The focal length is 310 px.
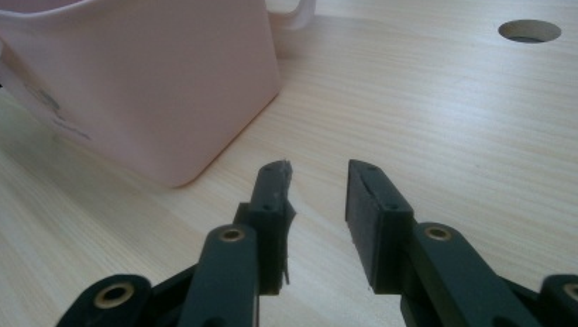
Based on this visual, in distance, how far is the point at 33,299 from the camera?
0.610 feet

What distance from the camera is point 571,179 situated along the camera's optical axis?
18.2 centimetres

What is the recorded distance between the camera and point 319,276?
0.17 metres

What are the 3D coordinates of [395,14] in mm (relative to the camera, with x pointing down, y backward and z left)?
(-178, -365, -127)

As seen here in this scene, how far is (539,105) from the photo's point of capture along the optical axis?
0.23 meters

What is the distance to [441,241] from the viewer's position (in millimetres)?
67

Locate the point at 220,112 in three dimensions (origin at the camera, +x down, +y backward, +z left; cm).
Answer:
(-3.8, -23.0, 5.1)

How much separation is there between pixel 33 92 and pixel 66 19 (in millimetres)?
131

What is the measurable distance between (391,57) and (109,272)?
0.30 metres

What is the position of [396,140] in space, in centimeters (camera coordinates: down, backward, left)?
(-1.7, -22.6, -8.0)

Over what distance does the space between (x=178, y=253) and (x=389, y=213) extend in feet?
0.52

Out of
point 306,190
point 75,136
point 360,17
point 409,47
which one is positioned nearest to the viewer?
point 306,190

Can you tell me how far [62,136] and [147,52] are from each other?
0.19m

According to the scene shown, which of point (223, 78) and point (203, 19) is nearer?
point (203, 19)

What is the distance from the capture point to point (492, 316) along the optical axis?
0.05 meters

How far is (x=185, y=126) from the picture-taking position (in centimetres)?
20.7

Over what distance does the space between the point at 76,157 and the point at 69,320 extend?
0.903ft

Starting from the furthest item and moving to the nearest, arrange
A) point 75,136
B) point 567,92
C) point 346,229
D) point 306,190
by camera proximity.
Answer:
point 75,136
point 567,92
point 306,190
point 346,229

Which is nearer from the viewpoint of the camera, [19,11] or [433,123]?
[433,123]

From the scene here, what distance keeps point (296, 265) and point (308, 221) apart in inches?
1.15

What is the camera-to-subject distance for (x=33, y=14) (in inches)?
5.24

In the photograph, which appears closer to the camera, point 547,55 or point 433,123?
point 433,123

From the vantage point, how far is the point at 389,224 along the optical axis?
7.4cm
